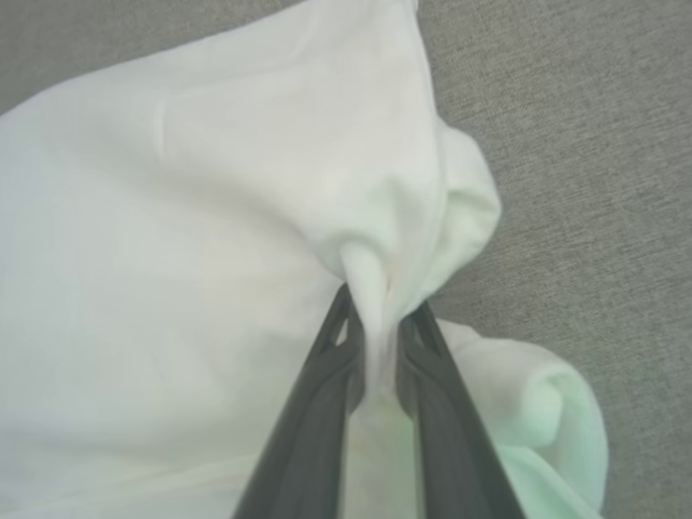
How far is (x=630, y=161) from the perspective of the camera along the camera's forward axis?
121 millimetres

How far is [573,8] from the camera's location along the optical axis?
12.8cm

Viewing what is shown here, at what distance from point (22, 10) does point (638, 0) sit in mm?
260

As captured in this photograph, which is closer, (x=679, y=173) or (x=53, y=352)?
(x=679, y=173)

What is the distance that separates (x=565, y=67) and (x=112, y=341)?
184mm

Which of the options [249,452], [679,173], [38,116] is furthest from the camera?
[38,116]

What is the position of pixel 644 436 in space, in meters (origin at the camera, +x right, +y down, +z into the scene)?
(0.086, 0.051, 0.114)

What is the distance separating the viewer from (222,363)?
5.73 inches

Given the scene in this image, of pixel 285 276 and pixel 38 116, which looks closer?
pixel 285 276

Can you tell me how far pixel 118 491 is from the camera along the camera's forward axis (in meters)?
0.157

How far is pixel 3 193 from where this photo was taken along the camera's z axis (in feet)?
0.579

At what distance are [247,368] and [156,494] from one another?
0.198 feet

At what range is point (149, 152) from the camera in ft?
0.508

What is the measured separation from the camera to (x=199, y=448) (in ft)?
0.488

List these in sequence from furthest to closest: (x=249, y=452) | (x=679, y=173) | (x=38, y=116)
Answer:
1. (x=38, y=116)
2. (x=249, y=452)
3. (x=679, y=173)

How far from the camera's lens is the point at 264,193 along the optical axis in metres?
0.138

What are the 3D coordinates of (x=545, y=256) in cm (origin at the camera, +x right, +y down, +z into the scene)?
(6.2, -0.1, 12.4)

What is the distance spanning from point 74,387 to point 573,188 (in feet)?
0.620

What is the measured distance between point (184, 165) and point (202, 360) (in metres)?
0.070

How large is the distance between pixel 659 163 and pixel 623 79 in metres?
0.029

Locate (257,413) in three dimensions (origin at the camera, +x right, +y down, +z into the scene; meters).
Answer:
(-0.030, 0.053, 0.143)

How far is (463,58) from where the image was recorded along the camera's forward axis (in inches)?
5.29

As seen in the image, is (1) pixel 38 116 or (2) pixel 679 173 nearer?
(2) pixel 679 173
